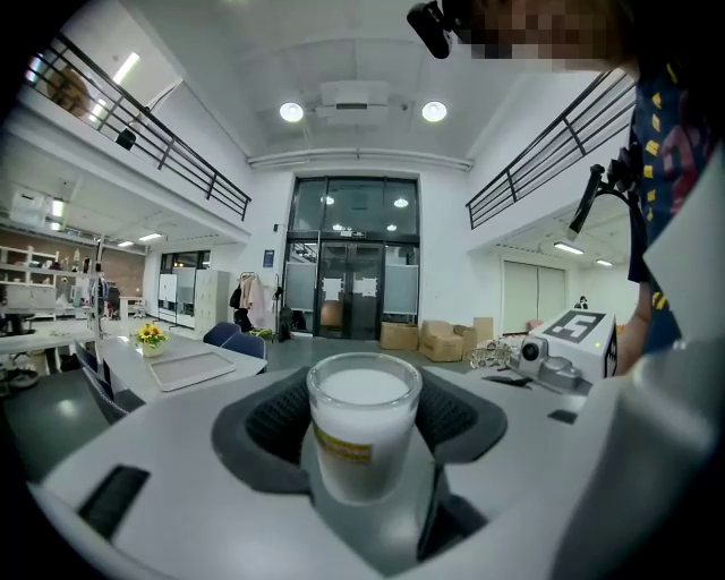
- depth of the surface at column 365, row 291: 430.5 cm.
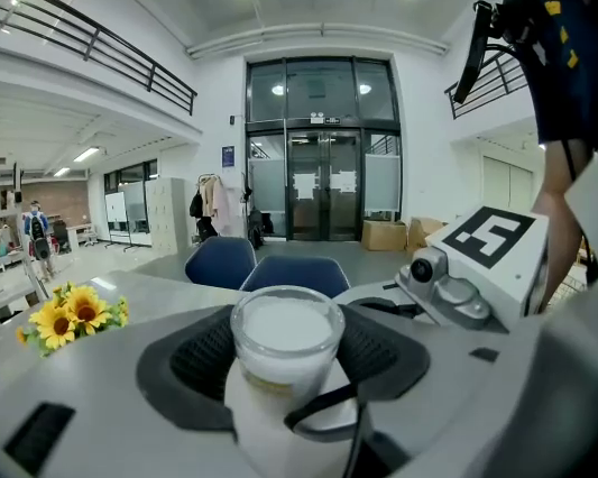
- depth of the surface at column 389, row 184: 354.4 cm.
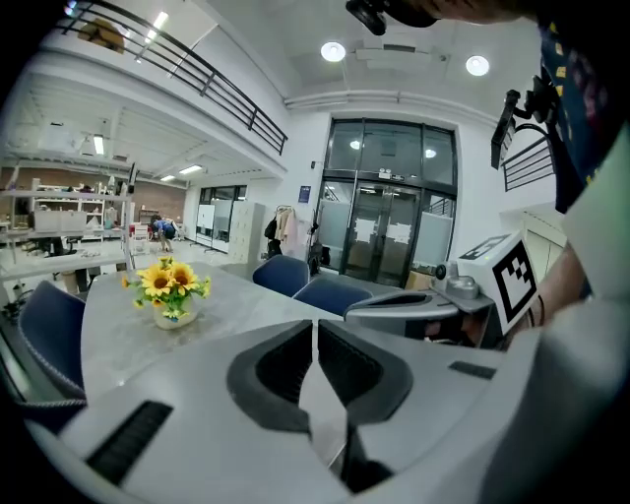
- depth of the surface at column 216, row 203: 538.3 cm.
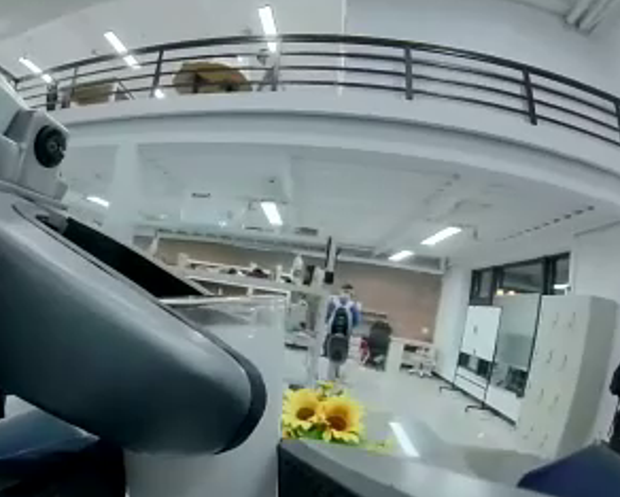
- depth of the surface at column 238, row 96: 278.5 cm.
